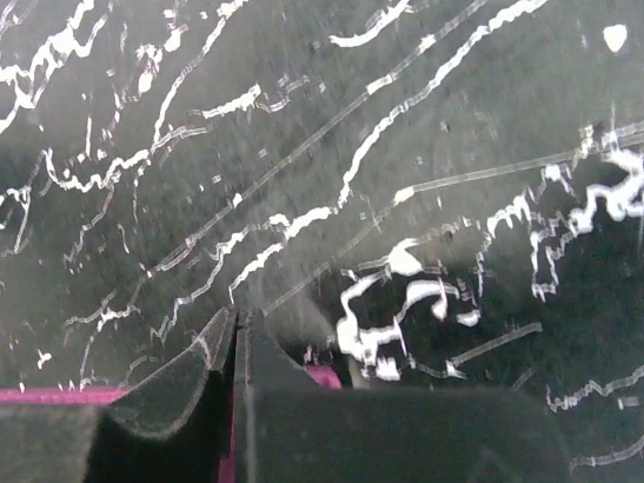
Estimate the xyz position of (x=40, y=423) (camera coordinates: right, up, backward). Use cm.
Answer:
(-1.8, -1.2, -3.1)

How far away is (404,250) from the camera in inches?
6.10

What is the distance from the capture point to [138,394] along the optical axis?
0.264 ft

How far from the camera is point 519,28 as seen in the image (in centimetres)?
13.6

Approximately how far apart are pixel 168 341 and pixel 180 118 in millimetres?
92

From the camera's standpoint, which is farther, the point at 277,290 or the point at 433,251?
the point at 277,290

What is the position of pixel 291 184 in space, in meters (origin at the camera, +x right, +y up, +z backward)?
(-0.011, 0.019, -0.173)

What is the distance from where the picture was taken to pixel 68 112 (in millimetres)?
235

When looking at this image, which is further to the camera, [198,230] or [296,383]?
[198,230]

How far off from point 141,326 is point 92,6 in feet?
0.476

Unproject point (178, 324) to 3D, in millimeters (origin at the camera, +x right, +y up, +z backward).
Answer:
(-60, -35, -206)

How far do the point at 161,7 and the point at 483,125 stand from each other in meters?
0.135

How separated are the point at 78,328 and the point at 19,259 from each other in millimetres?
63

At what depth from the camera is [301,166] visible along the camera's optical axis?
0.171 m

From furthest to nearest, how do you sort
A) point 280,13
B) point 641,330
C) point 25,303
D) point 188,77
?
point 25,303 → point 188,77 → point 280,13 → point 641,330

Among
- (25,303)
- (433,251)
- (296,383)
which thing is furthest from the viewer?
(25,303)

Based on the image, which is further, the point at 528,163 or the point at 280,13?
the point at 280,13

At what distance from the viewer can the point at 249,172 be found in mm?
182

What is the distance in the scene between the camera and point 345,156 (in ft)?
0.533

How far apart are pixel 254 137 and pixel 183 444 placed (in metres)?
0.133

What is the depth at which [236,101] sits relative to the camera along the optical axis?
0.600 feet

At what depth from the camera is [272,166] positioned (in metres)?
0.177
